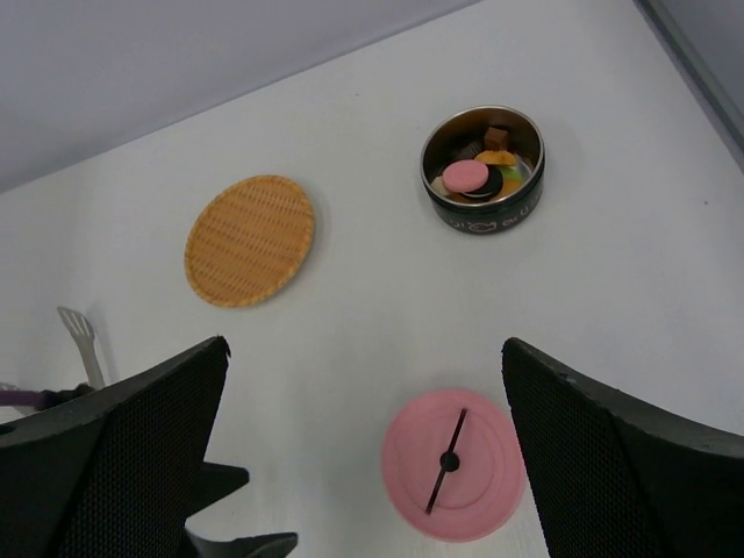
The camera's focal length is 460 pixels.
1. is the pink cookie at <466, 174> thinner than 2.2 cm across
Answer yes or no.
No.
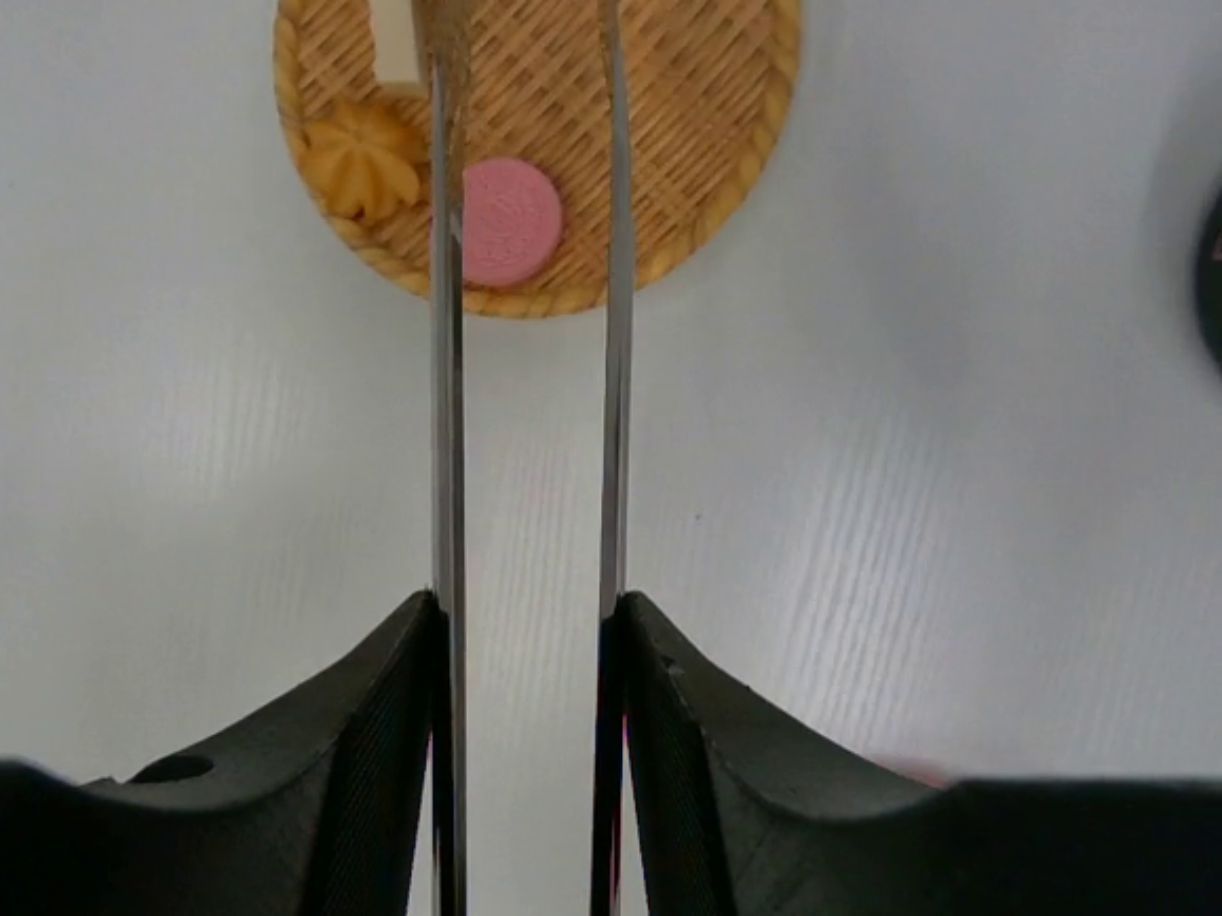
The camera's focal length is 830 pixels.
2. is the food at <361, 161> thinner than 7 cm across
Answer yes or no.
Yes.
